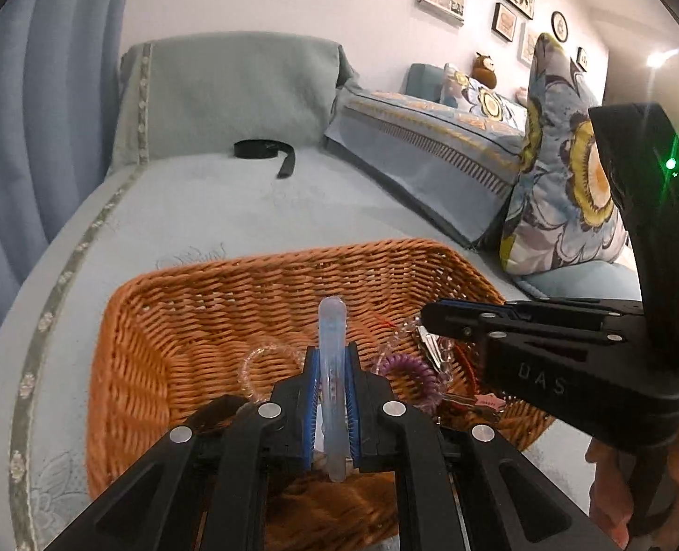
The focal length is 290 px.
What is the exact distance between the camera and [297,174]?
0.617m

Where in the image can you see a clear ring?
(263,366)

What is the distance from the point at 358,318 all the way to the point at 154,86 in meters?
0.967

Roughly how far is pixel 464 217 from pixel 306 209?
0.272 metres

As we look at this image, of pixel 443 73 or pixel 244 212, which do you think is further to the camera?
pixel 443 73

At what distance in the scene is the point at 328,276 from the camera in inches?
9.00

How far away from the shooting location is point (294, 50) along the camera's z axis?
2.478 ft

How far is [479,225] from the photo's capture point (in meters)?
0.439

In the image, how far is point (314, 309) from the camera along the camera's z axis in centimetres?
23.0

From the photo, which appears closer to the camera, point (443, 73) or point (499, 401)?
point (499, 401)

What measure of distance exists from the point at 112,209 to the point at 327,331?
545 millimetres

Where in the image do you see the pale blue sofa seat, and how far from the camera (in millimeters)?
(221, 222), 384 millimeters

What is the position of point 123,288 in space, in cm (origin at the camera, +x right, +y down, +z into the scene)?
(-15.0, 0.8, 15.8)

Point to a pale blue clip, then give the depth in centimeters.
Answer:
(331, 344), 11.6 centimeters

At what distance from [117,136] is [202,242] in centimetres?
73.3

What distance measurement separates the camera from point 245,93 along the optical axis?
0.762m

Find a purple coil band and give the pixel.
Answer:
[410,372]

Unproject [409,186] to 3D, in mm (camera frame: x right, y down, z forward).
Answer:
(148, -188, 574)

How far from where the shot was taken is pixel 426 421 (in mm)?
69

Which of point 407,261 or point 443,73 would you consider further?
point 443,73

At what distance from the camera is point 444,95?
97.7 centimetres
